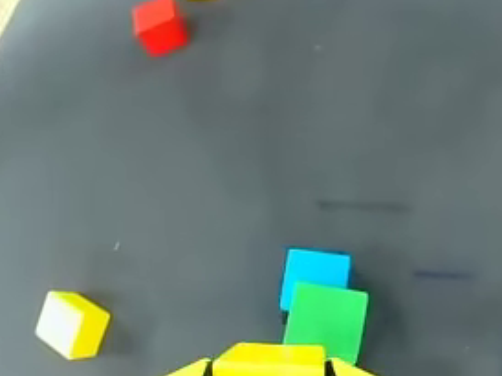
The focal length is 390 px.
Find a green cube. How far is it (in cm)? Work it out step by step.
Pixel: (327, 314)
Edge pixels: (291, 312), (362, 328)
Size in pixels = sqrt((362 - 291)^2 + (328 - 312)^2) = 73 px
Real size: about 2.9 cm
Depth = focal length * real size / size in pixels = 390 * 2.9 / 73 = 15.5 cm
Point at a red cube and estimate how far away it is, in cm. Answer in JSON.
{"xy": [158, 26], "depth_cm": 23.3}
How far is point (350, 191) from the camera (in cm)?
21.9
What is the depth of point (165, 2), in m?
0.23
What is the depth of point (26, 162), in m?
0.26
